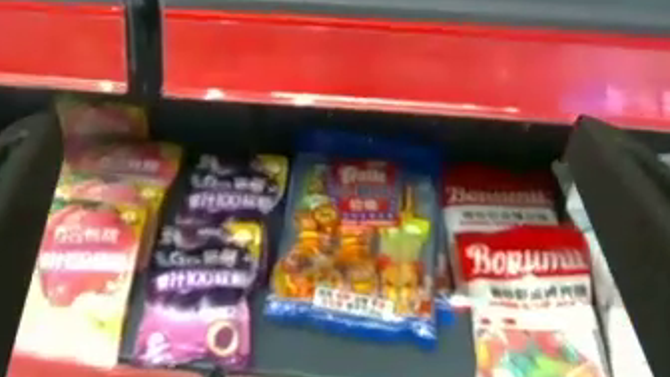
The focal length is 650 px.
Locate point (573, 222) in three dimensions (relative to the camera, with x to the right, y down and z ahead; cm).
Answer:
(23.8, 3.3, 68.0)

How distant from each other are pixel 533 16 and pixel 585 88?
37 millimetres

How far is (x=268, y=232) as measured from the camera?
2.181 feet

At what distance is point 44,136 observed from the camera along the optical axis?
0.111 meters

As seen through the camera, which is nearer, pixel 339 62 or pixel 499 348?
pixel 339 62

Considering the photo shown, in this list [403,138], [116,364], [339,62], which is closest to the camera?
[339,62]

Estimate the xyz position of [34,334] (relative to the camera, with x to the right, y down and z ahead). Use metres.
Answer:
(-0.278, 0.135, 0.581)

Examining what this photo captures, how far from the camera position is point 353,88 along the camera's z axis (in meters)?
0.282

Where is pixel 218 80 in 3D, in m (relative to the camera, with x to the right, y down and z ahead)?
(-0.051, -0.047, 0.279)

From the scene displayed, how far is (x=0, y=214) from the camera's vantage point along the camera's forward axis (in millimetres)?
93

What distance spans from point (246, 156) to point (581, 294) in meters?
0.365

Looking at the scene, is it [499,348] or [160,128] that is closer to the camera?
[499,348]

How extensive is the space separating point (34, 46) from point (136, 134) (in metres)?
0.473

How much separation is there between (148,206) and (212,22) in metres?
0.422

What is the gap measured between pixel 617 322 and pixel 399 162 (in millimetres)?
258

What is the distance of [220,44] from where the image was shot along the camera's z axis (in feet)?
0.897

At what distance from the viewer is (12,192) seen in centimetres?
9.8

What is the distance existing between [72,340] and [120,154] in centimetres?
22.0

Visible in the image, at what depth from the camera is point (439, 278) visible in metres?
0.637

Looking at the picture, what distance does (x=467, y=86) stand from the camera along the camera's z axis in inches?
11.07

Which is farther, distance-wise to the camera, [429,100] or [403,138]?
[403,138]

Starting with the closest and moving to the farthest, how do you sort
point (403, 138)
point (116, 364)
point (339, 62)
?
1. point (339, 62)
2. point (116, 364)
3. point (403, 138)

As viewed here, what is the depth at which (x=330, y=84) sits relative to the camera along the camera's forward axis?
0.921 ft
